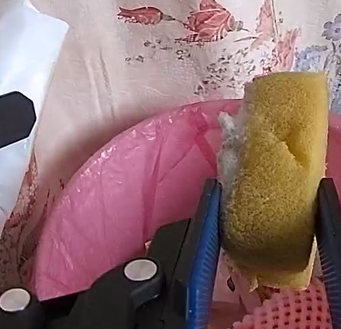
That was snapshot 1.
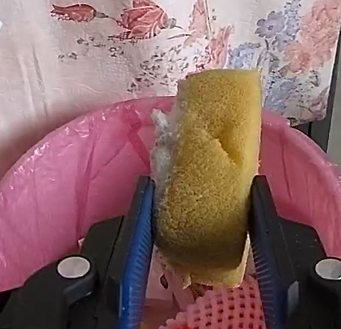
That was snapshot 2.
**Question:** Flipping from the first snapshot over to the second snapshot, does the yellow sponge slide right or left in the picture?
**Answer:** left

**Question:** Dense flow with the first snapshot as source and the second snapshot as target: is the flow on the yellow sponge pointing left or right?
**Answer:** left

